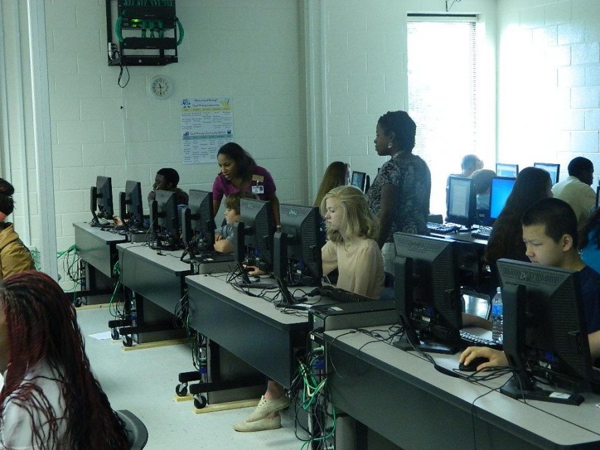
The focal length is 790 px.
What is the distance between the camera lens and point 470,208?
6.35 meters

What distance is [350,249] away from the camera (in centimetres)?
382

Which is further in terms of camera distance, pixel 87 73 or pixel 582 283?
pixel 87 73

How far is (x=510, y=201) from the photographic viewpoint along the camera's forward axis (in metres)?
4.36

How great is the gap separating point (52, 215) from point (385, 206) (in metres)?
1.93

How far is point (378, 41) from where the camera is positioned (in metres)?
7.93

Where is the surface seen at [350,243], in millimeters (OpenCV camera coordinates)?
(244, 87, 3822)

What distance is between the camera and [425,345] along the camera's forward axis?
8.86 feet

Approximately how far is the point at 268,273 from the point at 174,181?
2.78m

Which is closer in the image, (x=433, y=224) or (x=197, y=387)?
(x=197, y=387)

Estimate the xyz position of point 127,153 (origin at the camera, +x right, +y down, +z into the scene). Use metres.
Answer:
(-1.60, -0.66, 7.28)

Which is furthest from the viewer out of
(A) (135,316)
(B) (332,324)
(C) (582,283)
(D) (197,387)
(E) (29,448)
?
(A) (135,316)

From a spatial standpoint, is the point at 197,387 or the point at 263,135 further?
the point at 263,135

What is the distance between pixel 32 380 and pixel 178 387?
2.89 metres

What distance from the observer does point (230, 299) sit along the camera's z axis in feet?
12.1

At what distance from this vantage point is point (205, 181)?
7574 millimetres

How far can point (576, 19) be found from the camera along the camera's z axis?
716 centimetres

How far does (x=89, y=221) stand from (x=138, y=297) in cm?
187

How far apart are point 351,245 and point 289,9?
457cm

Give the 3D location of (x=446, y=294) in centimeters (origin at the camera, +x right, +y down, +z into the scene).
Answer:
(48, 23, 261)

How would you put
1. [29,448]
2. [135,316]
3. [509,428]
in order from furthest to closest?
[135,316]
[509,428]
[29,448]

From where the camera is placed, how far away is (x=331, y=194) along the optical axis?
383 centimetres

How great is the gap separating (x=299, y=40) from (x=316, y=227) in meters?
4.77
